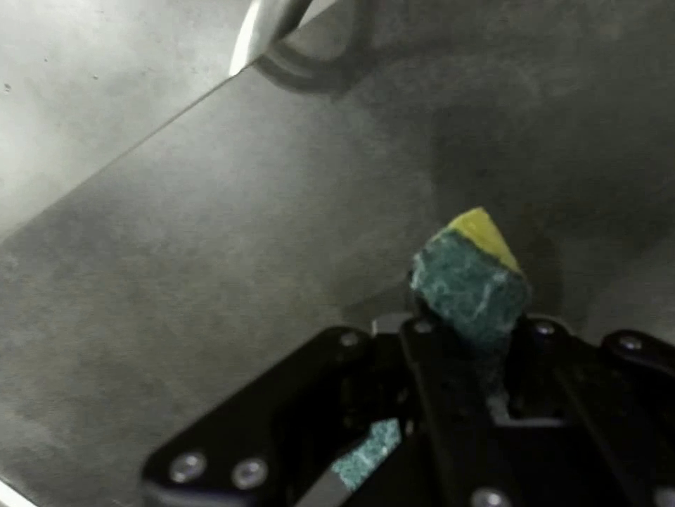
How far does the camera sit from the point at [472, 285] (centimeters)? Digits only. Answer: 13.4
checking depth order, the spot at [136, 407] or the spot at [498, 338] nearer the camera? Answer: spot at [498, 338]
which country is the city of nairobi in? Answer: nairobi is in kenya.
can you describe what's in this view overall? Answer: a black gripper with visible screws reaches in from the bottom, with a green and yellow scrubbing sponge at its fingers. behind it is a dull grey surface with a diagonal edge, and a lighter grey area lies past that edge. a shiny curved metal piece pokes in at the top.
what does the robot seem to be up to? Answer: probably wiping or scrubbing a grey surface
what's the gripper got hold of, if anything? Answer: a green and yellow scrubbing sponge
